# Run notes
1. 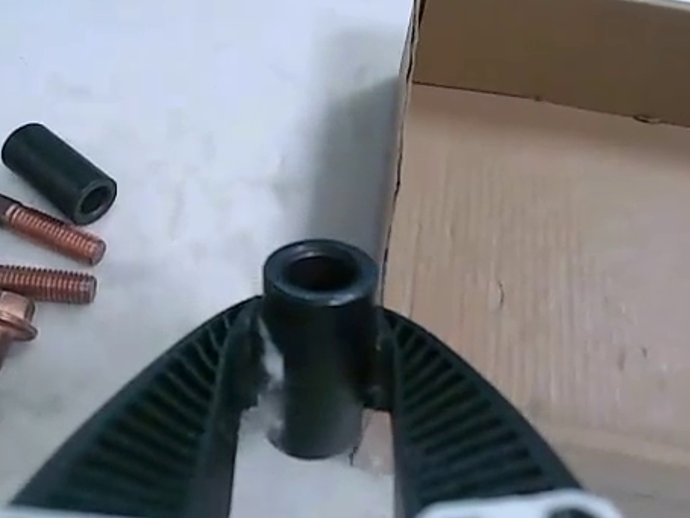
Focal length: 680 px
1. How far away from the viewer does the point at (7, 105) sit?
249 mm
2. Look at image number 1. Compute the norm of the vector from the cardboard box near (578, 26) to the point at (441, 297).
102 mm
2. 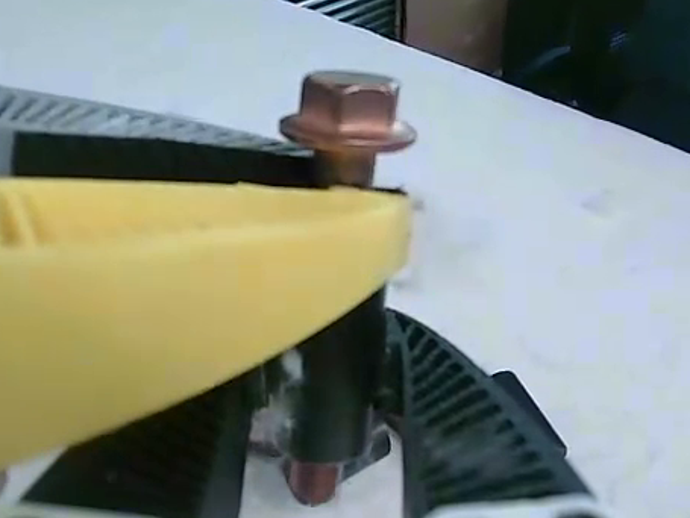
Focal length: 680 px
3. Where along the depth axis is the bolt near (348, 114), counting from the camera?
104 mm
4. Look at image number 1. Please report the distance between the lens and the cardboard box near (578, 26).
224 mm
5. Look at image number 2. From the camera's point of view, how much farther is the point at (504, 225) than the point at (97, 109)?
258 mm
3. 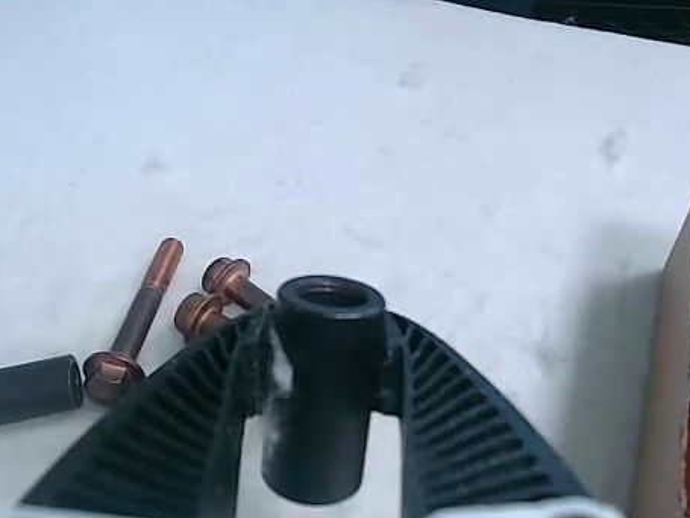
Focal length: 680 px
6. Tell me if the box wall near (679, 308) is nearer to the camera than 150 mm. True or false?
False
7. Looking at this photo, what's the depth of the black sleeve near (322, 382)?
126 mm
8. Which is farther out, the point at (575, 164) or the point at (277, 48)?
The point at (277, 48)
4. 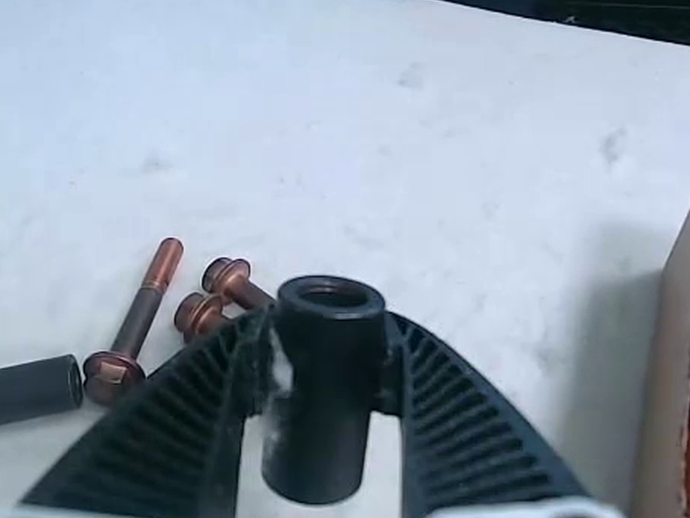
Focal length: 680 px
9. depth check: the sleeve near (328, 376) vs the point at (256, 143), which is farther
The point at (256, 143)
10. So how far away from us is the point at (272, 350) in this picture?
130 mm
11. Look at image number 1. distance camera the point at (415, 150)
245 mm
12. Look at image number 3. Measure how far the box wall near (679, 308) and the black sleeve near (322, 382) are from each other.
149 mm
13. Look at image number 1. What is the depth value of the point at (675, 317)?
219 mm
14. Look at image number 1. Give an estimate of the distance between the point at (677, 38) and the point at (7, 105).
235 mm
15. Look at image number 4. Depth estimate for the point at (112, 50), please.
393 mm
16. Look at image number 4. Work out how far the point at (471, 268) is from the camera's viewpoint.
273 mm
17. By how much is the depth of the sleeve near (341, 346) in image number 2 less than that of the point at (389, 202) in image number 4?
183 mm
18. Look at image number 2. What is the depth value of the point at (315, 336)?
119 mm
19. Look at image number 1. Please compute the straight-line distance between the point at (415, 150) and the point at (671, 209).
92 mm
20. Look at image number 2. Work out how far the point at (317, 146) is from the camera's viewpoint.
107 mm
